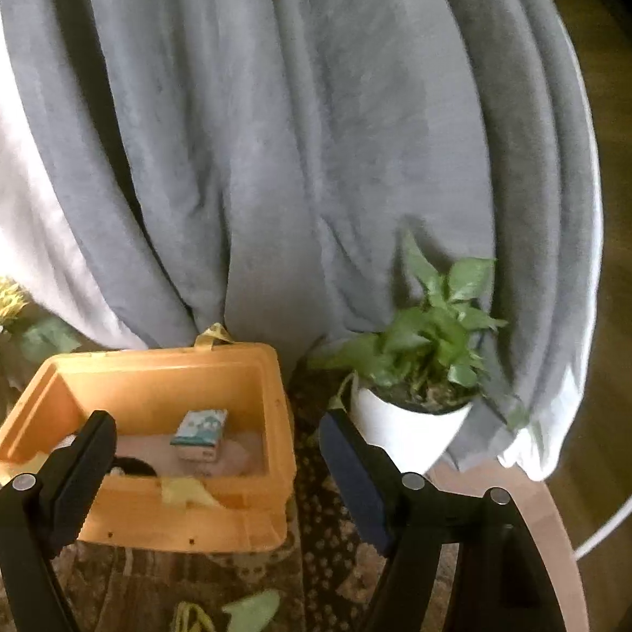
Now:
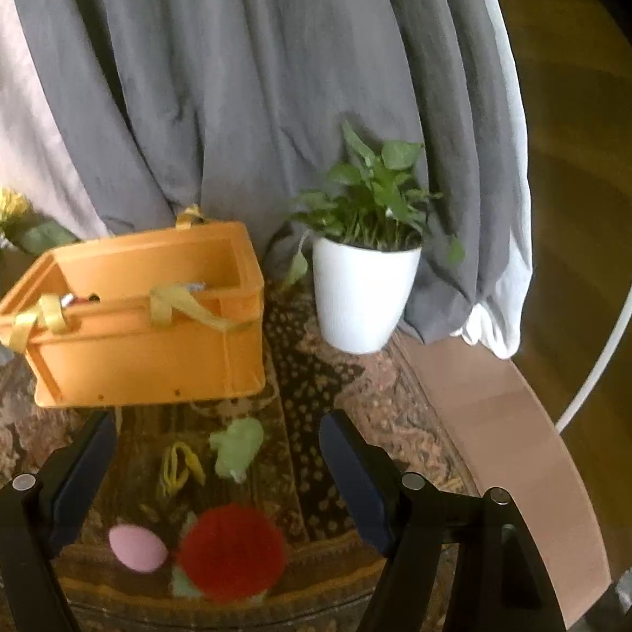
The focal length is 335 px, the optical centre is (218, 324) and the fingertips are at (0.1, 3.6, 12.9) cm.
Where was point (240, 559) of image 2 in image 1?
out of view
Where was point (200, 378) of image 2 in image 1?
[217, 536]
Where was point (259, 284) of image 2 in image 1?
[290, 474]
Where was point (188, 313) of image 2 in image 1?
[206, 505]
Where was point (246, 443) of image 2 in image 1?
[260, 615]
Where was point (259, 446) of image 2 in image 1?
[273, 615]
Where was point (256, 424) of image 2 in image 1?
[272, 598]
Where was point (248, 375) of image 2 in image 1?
[268, 532]
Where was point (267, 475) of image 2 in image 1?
out of view
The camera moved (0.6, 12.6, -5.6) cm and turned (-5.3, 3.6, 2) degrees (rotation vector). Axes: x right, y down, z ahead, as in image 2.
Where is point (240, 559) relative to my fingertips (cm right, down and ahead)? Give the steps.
In image 1: out of view, so can't triangulate
Depth ≈ 18.4 cm
Right of the camera ≈ 1.5 cm
Down from the camera ≈ 15.8 cm
Offset = (right, down, depth) − fingertips = (1.5, 15.8, 18.4) − (0.1, 3.6, 12.9) = (1.4, 12.2, 5.5) cm
Would closing now pinch that exact spot? no
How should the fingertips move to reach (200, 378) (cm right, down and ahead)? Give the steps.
In image 1: (217, 536)
Lens distortion: too large to triangulate
Depth ≈ 37.1 cm
Right of the camera = (x − centre x) × depth ÷ focal length = (200 − 218) × 37.1 ÷ 335 = -2.0 cm
Down from the camera = (y − centre y) × depth ÷ focal length = (378 − 324) × 37.1 ÷ 335 = 6.0 cm
Offset = (right, down, depth) − fingertips = (-2.0, 6.0, 37.1) − (0.1, 3.6, 12.9) = (-2.1, 2.4, 24.2) cm
Would closing now pinch that exact spot? no
